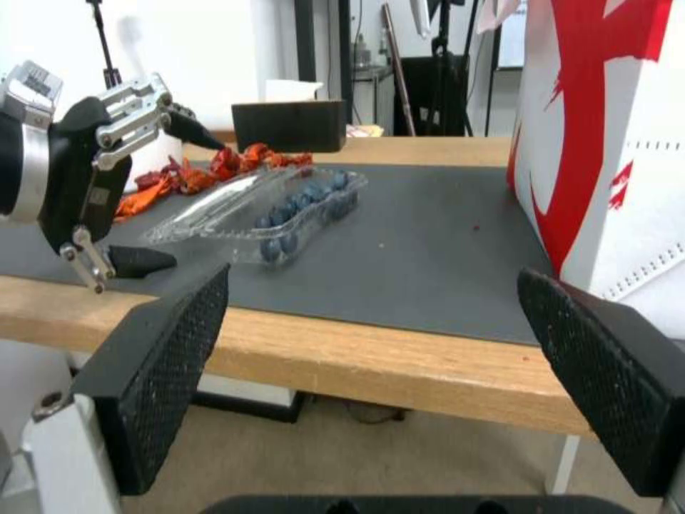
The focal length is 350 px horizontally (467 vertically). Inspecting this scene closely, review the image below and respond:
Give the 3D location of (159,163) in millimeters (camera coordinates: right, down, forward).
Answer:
(-299, -117, 563)

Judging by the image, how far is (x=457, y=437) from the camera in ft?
3.826

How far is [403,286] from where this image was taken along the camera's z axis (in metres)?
0.301

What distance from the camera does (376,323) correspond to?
0.859 feet

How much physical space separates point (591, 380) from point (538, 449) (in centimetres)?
126.8

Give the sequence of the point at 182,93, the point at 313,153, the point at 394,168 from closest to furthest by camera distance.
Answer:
the point at 394,168 → the point at 313,153 → the point at 182,93

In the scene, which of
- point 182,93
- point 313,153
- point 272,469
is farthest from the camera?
point 272,469

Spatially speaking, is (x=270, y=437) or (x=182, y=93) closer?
(x=182, y=93)

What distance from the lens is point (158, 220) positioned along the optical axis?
0.452m

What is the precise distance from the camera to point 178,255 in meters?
0.365

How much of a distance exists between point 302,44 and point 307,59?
30 mm

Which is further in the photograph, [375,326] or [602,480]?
[602,480]

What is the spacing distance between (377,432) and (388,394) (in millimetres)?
1038

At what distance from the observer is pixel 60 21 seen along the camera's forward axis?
0.903 metres

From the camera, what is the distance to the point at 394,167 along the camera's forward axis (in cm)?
60.9

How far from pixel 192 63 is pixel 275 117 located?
312 millimetres

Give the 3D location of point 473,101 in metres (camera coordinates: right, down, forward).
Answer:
(0.989, -0.897, 2.614)

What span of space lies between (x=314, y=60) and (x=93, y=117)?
2.588 ft

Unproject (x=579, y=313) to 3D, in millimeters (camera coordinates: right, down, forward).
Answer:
(61, 11, 89)

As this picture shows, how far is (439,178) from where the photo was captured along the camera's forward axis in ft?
1.784

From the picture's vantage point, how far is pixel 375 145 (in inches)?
29.84

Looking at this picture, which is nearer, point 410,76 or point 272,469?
point 272,469

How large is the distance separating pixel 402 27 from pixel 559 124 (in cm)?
257.9
